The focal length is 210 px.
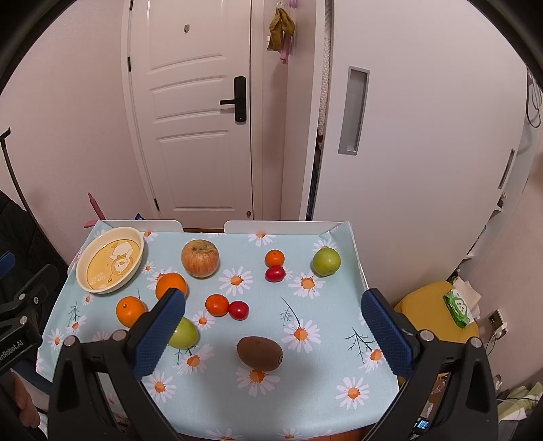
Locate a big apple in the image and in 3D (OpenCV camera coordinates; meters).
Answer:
(199, 258), at (-0.124, 0.046, 0.340)

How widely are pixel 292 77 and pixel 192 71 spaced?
0.658 meters

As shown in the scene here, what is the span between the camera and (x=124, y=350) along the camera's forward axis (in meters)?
0.054

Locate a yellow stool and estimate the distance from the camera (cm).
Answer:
[438,312], 61.2 cm

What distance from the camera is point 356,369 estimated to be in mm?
246

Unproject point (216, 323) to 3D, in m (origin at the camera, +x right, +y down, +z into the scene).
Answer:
(-0.091, 0.150, 0.309)

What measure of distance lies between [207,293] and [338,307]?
0.236 meters

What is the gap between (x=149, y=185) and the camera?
1.301m

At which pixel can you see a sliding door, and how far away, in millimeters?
(407, 153), 406 millimeters

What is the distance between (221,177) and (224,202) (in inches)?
7.86

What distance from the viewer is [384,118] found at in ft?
1.172

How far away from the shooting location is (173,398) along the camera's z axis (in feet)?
0.668

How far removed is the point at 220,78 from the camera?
886 millimetres

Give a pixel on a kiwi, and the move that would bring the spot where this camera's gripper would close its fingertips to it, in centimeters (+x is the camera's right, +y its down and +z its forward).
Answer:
[260,353], offset (-1.7, 12.6, 11.4)

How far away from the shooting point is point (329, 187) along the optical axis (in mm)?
476

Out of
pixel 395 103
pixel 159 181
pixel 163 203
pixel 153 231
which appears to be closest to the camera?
pixel 395 103

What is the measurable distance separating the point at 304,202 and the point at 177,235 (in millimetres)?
317

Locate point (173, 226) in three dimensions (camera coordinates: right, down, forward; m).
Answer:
(-0.234, -0.011, 0.456)

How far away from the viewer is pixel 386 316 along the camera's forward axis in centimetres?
7.8

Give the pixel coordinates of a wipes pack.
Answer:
(460, 310)

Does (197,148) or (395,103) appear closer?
(395,103)

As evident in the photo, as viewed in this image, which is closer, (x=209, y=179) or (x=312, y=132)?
(x=312, y=132)
